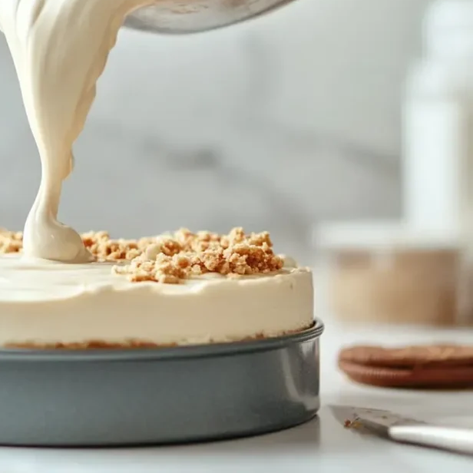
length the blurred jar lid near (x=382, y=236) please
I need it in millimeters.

93 mm.

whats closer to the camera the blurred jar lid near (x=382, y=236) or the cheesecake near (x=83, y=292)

The cheesecake.

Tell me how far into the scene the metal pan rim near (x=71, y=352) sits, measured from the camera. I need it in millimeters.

655 mm.

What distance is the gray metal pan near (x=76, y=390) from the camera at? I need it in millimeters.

660 mm.

